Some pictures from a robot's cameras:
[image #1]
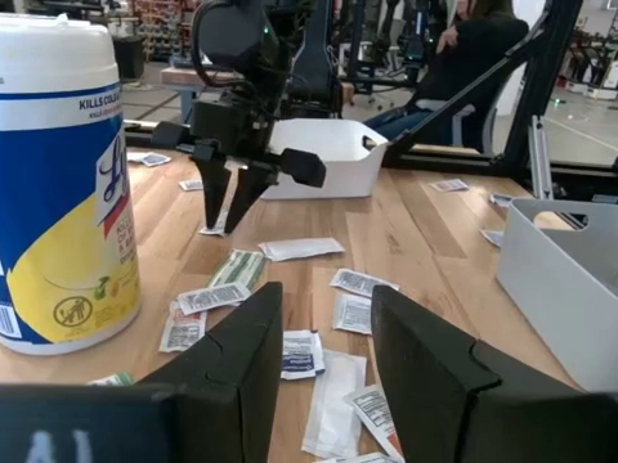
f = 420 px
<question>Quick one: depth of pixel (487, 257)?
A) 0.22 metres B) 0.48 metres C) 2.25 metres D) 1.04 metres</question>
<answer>B) 0.48 metres</answer>
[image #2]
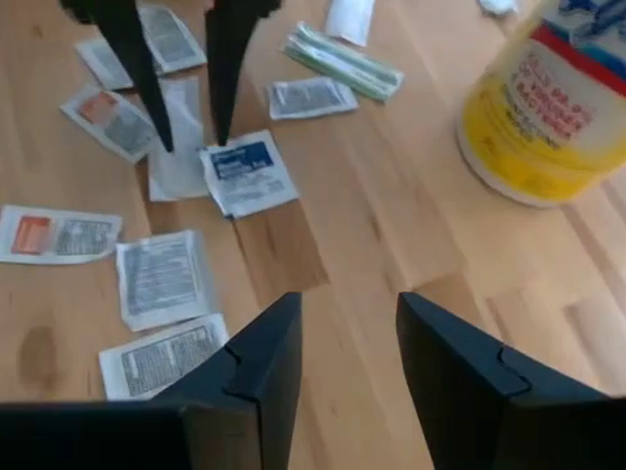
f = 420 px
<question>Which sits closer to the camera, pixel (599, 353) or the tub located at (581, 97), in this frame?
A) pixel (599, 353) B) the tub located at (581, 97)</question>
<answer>B) the tub located at (581, 97)</answer>
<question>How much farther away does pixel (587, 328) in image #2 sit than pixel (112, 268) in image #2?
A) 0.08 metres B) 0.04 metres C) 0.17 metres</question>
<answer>B) 0.04 metres</answer>
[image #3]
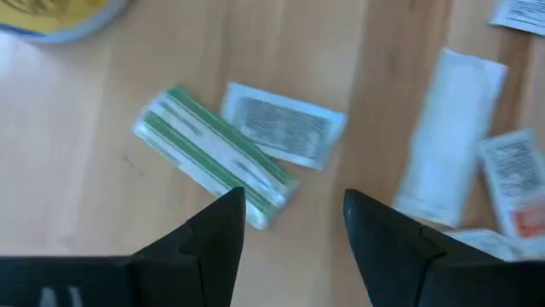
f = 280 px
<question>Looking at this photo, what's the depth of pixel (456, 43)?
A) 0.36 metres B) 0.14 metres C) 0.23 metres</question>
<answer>B) 0.14 metres</answer>
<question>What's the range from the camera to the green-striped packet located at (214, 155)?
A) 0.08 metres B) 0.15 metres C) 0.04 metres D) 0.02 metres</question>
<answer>B) 0.15 metres</answer>
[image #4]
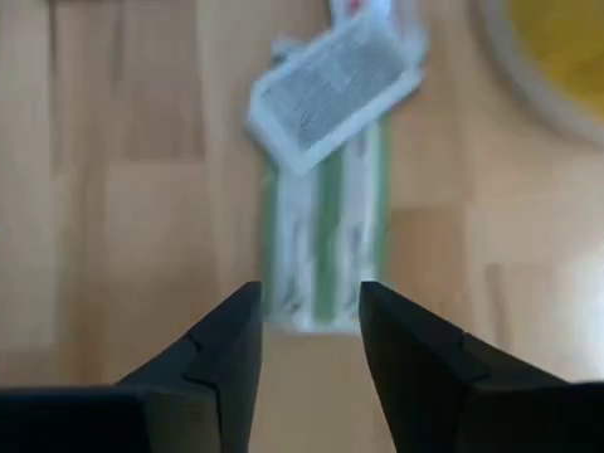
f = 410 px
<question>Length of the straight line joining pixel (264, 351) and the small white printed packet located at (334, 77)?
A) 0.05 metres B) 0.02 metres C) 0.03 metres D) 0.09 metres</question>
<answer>D) 0.09 metres</answer>
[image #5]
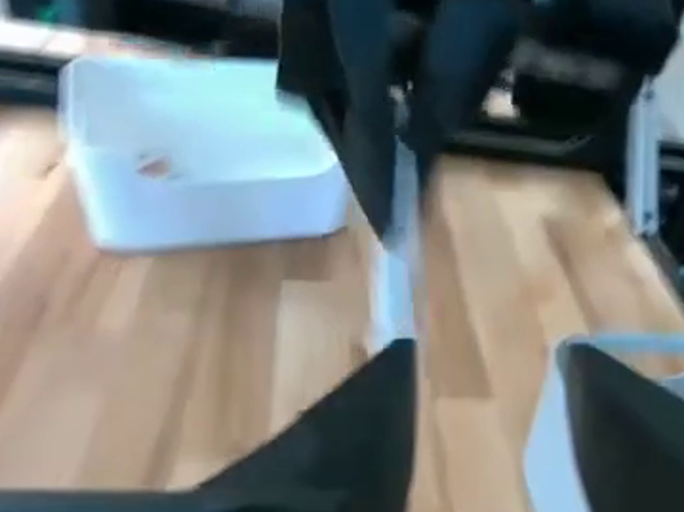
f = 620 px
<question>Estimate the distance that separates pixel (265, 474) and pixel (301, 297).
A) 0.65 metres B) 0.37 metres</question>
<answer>B) 0.37 metres</answer>
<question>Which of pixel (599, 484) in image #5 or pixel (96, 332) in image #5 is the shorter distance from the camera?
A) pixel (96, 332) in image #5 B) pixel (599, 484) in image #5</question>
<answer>B) pixel (599, 484) in image #5</answer>
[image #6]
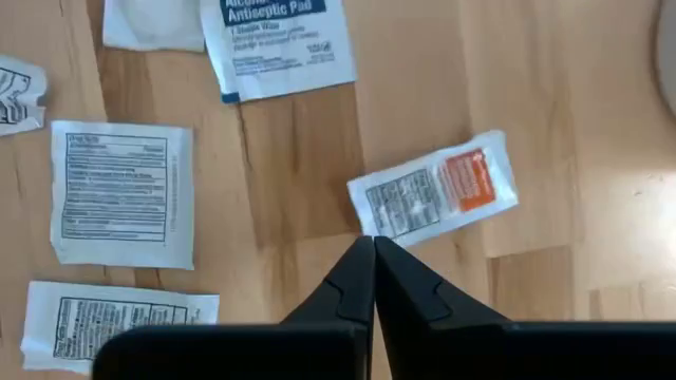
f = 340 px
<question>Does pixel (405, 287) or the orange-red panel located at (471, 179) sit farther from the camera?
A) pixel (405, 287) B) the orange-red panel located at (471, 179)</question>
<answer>B) the orange-red panel located at (471, 179)</answer>
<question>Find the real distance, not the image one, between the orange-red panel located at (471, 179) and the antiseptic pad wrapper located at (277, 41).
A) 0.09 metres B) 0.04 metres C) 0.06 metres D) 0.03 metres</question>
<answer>A) 0.09 metres</answer>
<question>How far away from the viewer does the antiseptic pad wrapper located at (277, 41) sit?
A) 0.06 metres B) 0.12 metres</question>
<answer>B) 0.12 metres</answer>
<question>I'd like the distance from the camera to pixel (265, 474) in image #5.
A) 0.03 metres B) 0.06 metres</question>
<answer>B) 0.06 metres</answer>
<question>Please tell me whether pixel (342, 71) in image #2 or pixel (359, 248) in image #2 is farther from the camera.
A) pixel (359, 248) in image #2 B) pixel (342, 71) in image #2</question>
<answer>B) pixel (342, 71) in image #2</answer>
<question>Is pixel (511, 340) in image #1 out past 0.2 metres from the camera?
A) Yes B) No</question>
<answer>A) Yes</answer>
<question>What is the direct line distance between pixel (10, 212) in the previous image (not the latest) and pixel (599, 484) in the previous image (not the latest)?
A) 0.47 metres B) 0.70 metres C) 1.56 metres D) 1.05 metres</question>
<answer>A) 0.47 metres</answer>
